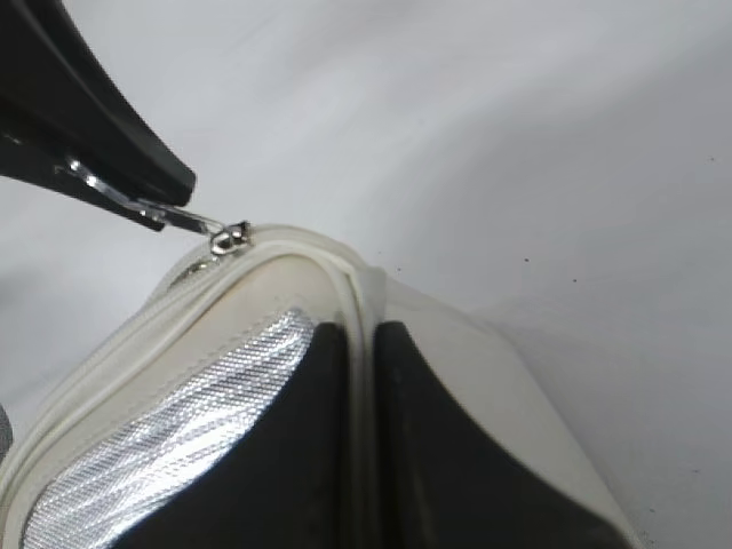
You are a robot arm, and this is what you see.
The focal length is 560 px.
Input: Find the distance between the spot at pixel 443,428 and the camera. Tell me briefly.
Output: In this image, the depth of the spot at pixel 443,428 is roughly 8cm.
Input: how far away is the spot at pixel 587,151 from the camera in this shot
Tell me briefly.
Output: In camera coordinates, the spot at pixel 587,151 has a depth of 21cm.
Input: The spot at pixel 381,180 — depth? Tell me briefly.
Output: Seen from the camera, the spot at pixel 381,180 lies at a depth of 25cm.
